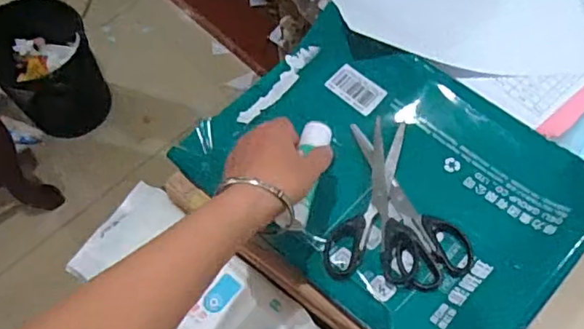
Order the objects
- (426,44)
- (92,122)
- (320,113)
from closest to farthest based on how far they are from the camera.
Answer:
(320,113) → (426,44) → (92,122)

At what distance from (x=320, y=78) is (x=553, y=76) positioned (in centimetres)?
26.3

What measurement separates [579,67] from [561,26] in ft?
0.197

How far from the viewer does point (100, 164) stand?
1.767 meters

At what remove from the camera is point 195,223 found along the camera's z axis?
36.4cm

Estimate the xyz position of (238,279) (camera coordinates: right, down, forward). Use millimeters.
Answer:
(-50, 109, 534)

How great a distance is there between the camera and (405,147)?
545 millimetres

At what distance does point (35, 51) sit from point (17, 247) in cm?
58.8

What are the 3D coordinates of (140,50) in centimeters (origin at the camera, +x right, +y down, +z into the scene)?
(-49.3, -37.1, 191.8)

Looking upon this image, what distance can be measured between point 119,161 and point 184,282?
147.7cm

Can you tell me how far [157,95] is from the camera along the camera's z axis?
181.1cm

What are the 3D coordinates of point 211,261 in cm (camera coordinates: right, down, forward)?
(-5.0, 6.1, 35.3)

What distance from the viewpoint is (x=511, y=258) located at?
0.476 meters

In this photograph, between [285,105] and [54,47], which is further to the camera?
[54,47]

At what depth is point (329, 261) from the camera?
18.99 inches

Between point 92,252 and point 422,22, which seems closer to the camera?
point 92,252

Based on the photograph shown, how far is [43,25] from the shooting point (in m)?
1.704

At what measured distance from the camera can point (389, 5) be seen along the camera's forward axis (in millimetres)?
652

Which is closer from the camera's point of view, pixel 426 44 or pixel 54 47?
pixel 426 44

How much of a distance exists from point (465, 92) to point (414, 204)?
0.141 meters

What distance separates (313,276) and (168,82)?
1450mm

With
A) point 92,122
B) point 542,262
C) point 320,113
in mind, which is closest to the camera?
point 542,262

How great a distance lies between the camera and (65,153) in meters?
1.832
